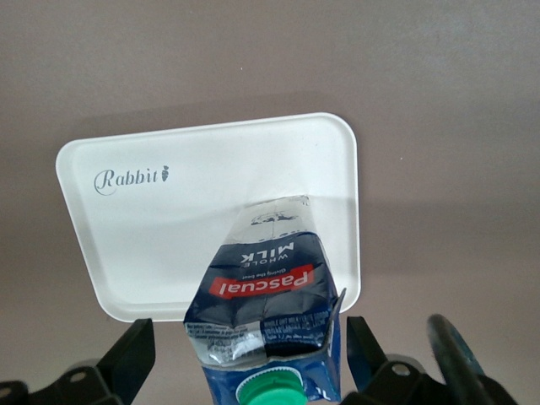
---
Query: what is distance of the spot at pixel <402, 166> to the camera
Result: 31.9 cm
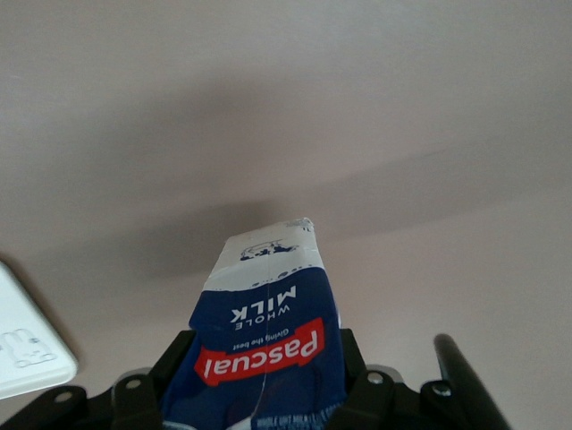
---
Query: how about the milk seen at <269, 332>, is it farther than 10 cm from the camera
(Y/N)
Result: Y
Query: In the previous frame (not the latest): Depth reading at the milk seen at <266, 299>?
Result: 16.1 cm
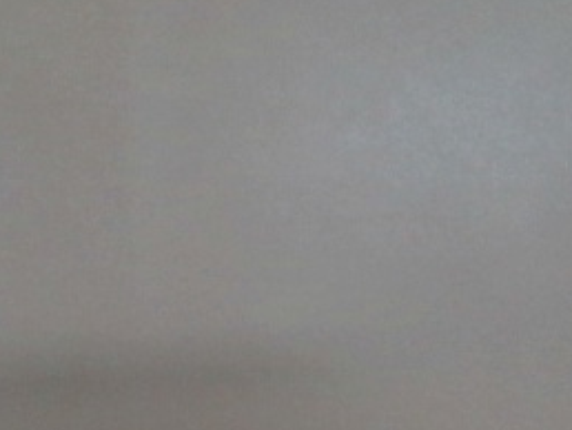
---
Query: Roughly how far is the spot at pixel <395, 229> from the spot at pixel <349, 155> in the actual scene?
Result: 6.4 cm
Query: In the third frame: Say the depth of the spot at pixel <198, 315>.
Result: 65.3 cm
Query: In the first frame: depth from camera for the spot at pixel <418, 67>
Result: 29.0 cm
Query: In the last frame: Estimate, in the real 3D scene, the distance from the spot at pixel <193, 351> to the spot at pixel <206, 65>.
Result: 21.3 cm
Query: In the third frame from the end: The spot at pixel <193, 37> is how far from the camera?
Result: 29.6 cm
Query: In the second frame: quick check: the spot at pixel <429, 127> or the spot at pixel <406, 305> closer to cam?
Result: the spot at pixel <429, 127>
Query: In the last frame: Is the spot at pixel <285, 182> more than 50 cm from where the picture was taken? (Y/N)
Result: Y
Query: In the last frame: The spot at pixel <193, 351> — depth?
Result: 65.3 cm
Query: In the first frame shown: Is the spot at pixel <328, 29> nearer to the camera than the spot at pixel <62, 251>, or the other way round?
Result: the spot at pixel <328, 29>
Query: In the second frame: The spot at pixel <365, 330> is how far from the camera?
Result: 48.4 cm
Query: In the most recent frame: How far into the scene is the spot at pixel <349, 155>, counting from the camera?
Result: 65.1 cm
